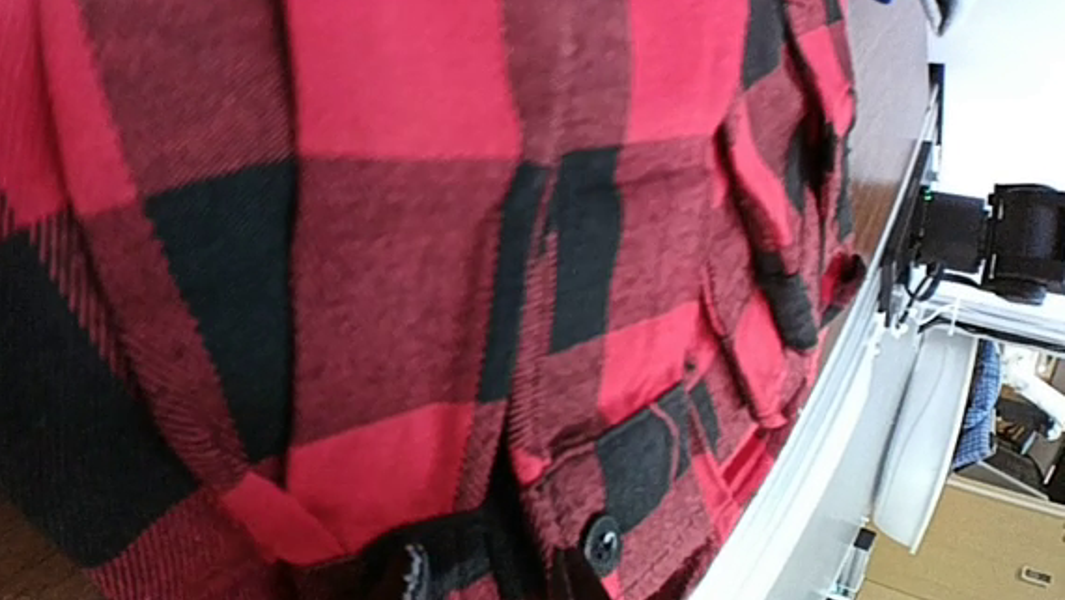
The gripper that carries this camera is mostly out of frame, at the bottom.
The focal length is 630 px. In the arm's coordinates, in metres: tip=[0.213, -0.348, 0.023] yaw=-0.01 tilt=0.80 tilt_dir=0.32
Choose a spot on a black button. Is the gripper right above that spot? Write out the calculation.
Black button: pixel (602, 544)
Where the gripper would land: (476, 565)
Error right in the picture ≈ 0.027 m
Error up in the picture ≈ -0.007 m, ignoring height (the point only appears above the landing spot because of the viewpoint)
Picture right, in the arm's axes = (cos(yaw), sin(yaw)) = (cos(-0.01), sin(-0.01)) = (1.000, -0.010)
Picture up, in the arm's axes = (-sin(yaw), cos(yaw)) = (0.010, 1.000)
Move = error right × picture right + error up × picture up = 0.027 × (1.000, -0.010) + (-0.007) × (0.010, 1.000) = (0.027, -0.007) m
New position = tip + move = (0.213, -0.348) + (0.027, -0.007) = (0.240, -0.355) m
Distance to move = √(0.027² + (-0.007)²) = 0.028 m
Lined up (within 0.02 m)? 0.028 ≥ 0.02, so no
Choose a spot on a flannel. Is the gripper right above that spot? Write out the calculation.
Flannel: pixel (393, 154)
Where the gripper would land: (476, 565)
Error right in the picture ≈ -0.014 m
Error up in the picture ≈ 0.066 m
Picture right, in the arm's axes = (cos(yaw), sin(yaw)) = (cos(-0.01), sin(-0.01)) = (1.000, -0.010)
Picture up, in the arm's axes = (-sin(yaw), cos(yaw)) = (0.010, 1.000)
Move = error right × picture right + error up × picture up = -0.014 × (1.000, -0.010) + 0.066 × (0.010, 1.000) = (-0.013, 0.066) m
New position = tip + move = (0.213, -0.348) + (-0.013, 0.066) = (0.200, -0.282) m
Distance to move = √((-0.013)² + 0.066²) = 0.067 m
Lined up (within 0.02 m)? 0.067 ≥ 0.02, so no
